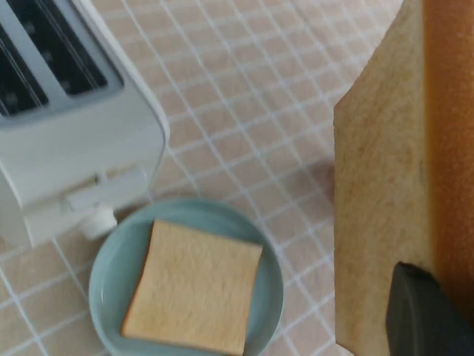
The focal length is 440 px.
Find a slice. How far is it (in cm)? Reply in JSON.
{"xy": [188, 309], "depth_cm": 39.4}
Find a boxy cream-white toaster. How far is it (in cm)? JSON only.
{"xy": [59, 126], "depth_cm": 27.6}
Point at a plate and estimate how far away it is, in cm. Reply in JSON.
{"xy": [206, 215], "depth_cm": 45.9}
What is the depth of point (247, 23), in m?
0.591
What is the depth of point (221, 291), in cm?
41.4
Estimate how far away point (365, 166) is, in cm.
15.5
